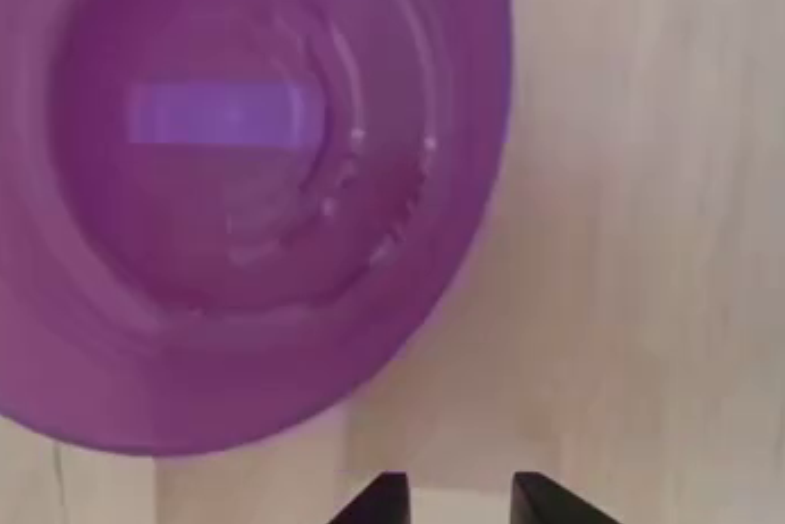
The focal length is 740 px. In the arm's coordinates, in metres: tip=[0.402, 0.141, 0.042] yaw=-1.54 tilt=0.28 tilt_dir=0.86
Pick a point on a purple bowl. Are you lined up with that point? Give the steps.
Purple bowl: pixel (157, 155)
Where the gripper would land: (498, 424)
Error right in the picture ≈ -0.072 m
Error up in the picture ≈ 0.055 m
Picture right, in the arm's axes = (cos(yaw), sin(yaw)) = (cos(-1.54), sin(-1.54)) = (0.031, -1.000)
Picture up, in the arm's axes = (-sin(yaw), cos(yaw)) = (1.000, 0.031)
Move = error right · picture right + error up · picture up = -0.072 · (0.031, -1.000) + 0.055 · (1.000, 0.031) = (0.053, 0.074) m
Target = tip + move = (0.402, 0.141) + (0.053, 0.074) = (0.455, 0.215) m
Length of the move = √(0.053² + 0.074²) = 0.091 m
Lined up (within 0.02 m)? 0.091 ≥ 0.02, so no
